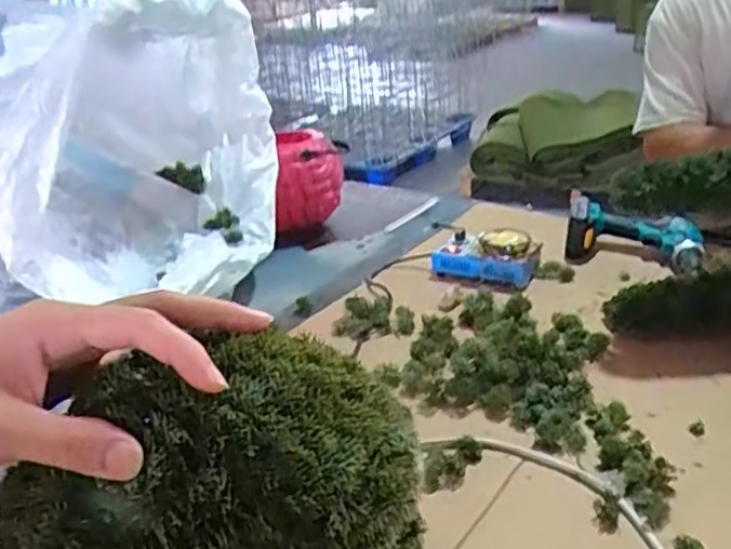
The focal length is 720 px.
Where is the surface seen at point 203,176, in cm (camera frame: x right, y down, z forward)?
(-24.5, -14.9, 109.9)

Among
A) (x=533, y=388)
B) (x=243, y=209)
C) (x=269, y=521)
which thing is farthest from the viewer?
(x=243, y=209)

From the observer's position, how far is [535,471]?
2.429 feet

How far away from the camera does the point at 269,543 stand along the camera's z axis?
0.310 meters

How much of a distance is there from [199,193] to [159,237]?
3.73 inches

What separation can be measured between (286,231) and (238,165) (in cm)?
26.0

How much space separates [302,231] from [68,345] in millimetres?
1052

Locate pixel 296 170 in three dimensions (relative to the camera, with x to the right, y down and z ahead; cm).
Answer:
(-11.8, -18.0, 124.9)

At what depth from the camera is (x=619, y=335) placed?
0.945m

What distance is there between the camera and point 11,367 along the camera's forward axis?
1.022 ft

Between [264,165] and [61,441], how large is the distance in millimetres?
844

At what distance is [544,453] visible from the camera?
767 millimetres

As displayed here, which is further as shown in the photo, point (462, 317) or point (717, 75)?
point (717, 75)

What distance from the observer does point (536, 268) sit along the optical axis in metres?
1.131

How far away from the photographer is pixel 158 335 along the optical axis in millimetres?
312

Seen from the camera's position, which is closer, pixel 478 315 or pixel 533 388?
pixel 533 388

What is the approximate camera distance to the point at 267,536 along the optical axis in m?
0.308

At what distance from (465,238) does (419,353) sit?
0.974 ft

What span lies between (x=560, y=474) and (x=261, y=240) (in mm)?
523

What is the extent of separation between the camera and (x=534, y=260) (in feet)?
3.685

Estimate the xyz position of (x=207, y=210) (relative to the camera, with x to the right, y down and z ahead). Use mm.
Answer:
(-247, -100, 1128)

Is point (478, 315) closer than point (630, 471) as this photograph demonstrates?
No

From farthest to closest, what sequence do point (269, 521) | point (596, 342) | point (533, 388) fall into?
1. point (596, 342)
2. point (533, 388)
3. point (269, 521)
